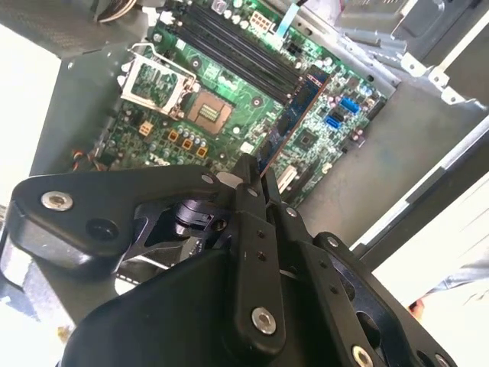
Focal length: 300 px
How far should the jaws open to grab the processor chip at (209,112)?
4.0 cm
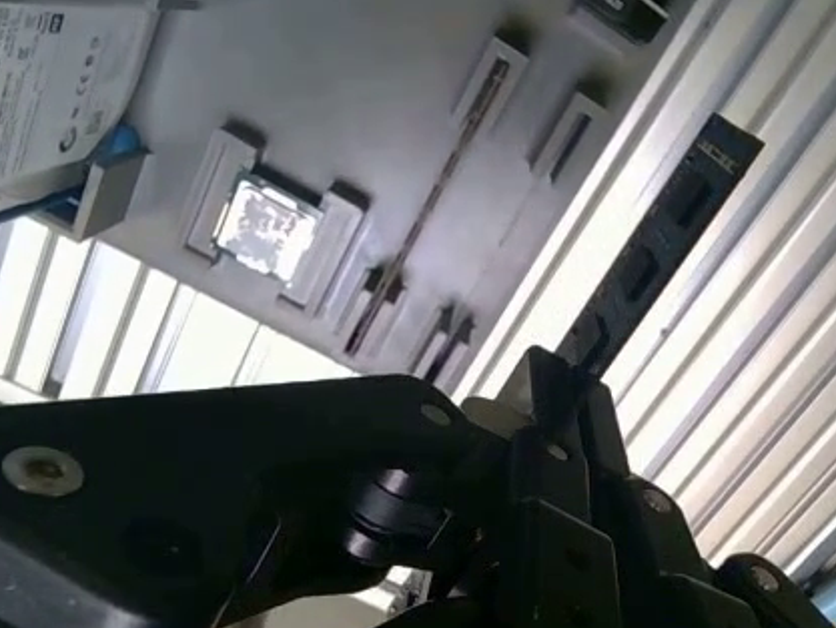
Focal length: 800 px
How far should the jaws open to grab the square silver processor chip?
3.7 cm
